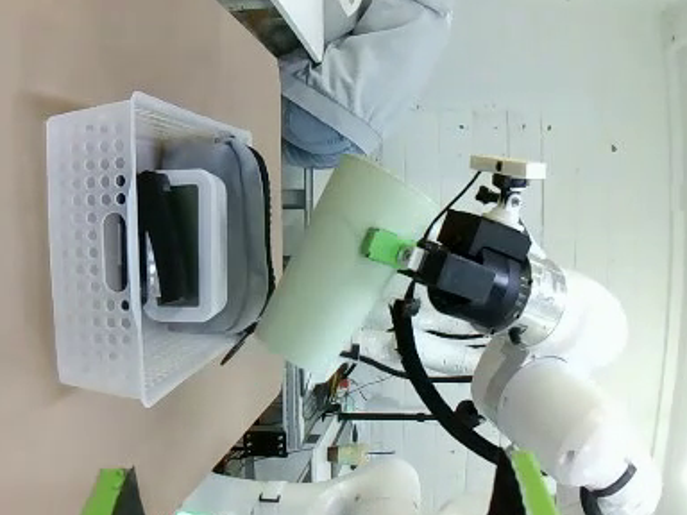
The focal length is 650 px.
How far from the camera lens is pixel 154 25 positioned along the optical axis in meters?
0.59

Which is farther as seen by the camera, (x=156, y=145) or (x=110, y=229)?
(x=156, y=145)

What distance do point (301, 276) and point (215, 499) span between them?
63.9cm

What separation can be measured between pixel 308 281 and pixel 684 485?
339.0 cm

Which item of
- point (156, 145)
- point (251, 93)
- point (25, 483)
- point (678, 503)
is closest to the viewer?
point (25, 483)

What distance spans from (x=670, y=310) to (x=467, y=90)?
1.68m

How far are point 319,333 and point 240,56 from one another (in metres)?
0.53

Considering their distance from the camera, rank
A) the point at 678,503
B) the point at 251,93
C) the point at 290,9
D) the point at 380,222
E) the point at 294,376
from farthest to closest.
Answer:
the point at 678,503 > the point at 294,376 > the point at 290,9 > the point at 251,93 > the point at 380,222

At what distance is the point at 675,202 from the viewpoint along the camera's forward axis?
3.32 meters

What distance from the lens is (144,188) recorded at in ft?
1.73

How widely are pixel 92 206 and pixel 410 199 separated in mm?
224

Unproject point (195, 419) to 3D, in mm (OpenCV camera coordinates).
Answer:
(-166, 185, 710)

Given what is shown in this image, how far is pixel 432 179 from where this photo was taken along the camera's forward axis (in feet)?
11.85

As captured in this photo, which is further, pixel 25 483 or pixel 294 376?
pixel 294 376

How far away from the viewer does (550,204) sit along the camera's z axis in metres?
3.48

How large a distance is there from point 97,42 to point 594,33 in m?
3.50

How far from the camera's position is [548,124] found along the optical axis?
11.354 feet

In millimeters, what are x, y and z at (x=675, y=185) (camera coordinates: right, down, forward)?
(1865, -410, 3309)

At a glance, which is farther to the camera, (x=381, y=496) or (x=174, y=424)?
(x=381, y=496)

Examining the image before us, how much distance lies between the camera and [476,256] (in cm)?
51.8

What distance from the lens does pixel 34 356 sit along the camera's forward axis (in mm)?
403

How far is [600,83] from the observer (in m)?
3.38

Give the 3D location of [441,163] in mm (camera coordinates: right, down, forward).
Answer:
(551, -524, 3596)
